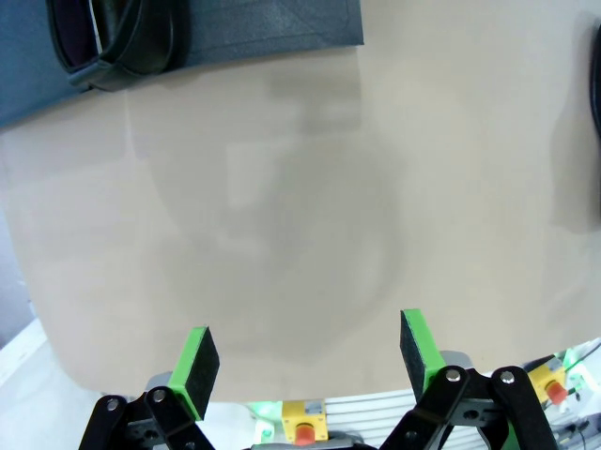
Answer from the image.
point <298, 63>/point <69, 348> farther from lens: Point <69, 348>
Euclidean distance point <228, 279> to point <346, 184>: 153 millimeters
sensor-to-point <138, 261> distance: 339 millimeters
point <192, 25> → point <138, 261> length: 245 millimeters
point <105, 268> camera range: 343 millimeters
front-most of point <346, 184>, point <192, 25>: Point <192, 25>
